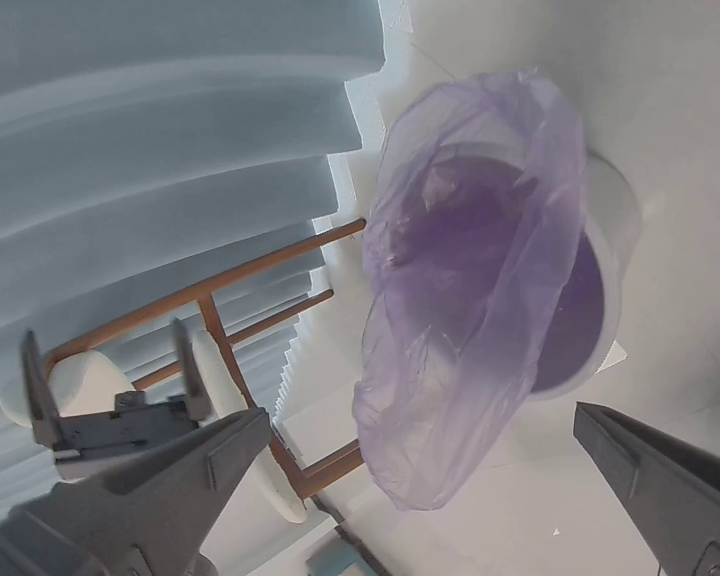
Looking at this photo, what's the depth of the spot at 172,24 in meters?
Answer:
0.301
Who is nearer to the camera, the spot at 173,122 or the spot at 547,507?
Answer:
spot at 173,122
In this picture, how far from the camera is the spot at 509,552 in meters?
Answer:
0.884
Can you see whether the spot at 545,411 or the spot at 173,173 is farther from the camera?
Answer:
spot at 545,411
Camera distance of the spot at 491,29 in meters?
Answer:
0.348
In the actual world, the spot at 545,411 is how far from the spot at 509,552 in meters?
Answer:
0.754
From the spot at 547,507, how far is the spot at 491,29 in meters?
Answer:
0.986
